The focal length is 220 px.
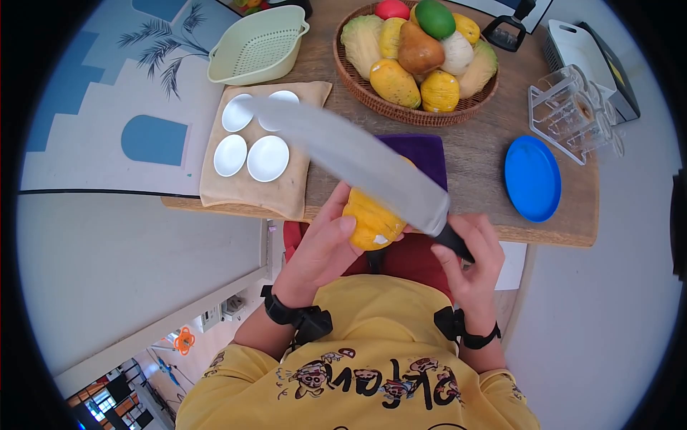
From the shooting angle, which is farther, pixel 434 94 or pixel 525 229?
pixel 525 229

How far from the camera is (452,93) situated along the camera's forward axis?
0.282m

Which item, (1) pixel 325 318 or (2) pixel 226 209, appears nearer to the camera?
(1) pixel 325 318

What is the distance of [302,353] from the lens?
0.753ft

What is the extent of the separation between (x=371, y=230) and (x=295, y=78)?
0.406 metres

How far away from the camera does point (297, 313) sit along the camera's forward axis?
0.269 metres

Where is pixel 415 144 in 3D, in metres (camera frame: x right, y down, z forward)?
(0.111, -0.141, 0.358)

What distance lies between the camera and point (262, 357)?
0.238m

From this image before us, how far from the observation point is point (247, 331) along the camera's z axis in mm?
276

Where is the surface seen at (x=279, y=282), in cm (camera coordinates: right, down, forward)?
(-9.1, 7.2, 26.2)

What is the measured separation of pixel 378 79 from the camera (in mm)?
278

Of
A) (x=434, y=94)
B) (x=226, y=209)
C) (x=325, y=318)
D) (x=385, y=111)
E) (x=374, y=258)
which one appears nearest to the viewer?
(x=325, y=318)

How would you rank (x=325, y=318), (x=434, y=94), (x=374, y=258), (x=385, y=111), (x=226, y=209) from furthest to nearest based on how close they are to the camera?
(x=374, y=258), (x=226, y=209), (x=385, y=111), (x=434, y=94), (x=325, y=318)

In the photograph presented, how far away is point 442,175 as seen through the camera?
36.7cm

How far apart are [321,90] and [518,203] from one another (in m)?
0.442

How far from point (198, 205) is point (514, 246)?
4.435ft

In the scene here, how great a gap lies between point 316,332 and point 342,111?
0.383 m

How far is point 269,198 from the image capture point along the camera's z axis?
0.383 m

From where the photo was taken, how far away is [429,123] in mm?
352

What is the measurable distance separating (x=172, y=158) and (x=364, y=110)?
41.5 centimetres

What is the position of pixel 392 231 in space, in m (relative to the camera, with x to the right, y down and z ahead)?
(0.036, 0.006, 0.194)

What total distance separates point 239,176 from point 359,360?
37.9cm

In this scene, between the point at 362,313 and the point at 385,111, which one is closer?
the point at 362,313
